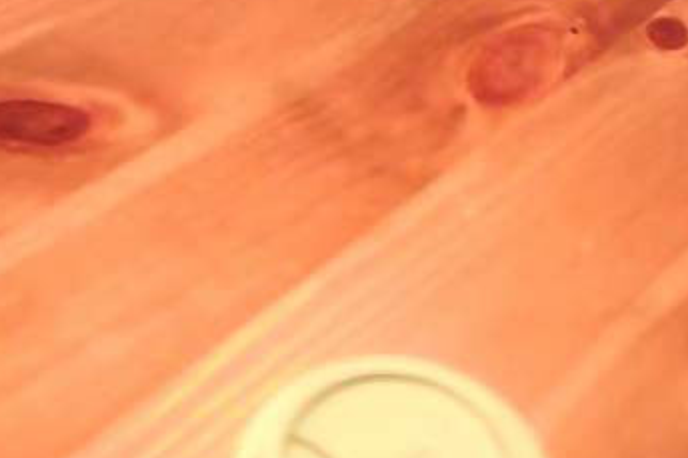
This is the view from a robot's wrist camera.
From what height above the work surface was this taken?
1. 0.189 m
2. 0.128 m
2

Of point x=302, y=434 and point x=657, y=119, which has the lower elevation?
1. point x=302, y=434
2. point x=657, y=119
2

